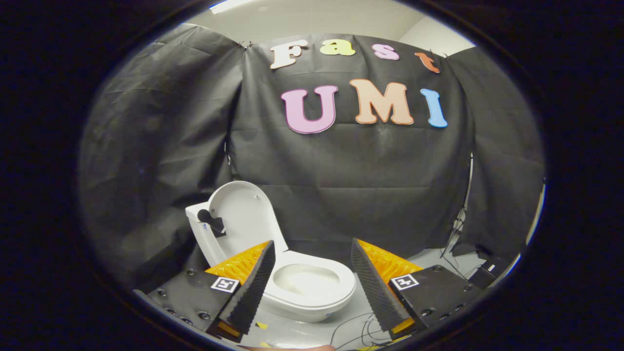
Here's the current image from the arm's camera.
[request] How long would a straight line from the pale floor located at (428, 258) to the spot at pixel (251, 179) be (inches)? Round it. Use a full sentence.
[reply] The distance of the pale floor located at (428, 258) from the spot at pixel (251, 179) is about 53 in.
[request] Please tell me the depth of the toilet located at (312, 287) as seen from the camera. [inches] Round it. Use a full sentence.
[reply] The toilet located at (312, 287) sits 20 in from the camera.
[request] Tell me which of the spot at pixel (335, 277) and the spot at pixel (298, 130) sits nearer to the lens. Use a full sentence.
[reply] Out of the spot at pixel (335, 277) and the spot at pixel (298, 130), closest to the camera is the spot at pixel (335, 277).
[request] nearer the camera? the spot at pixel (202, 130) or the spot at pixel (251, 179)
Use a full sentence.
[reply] For the spot at pixel (202, 130) versus the spot at pixel (251, 179), closer to the camera is the spot at pixel (202, 130).
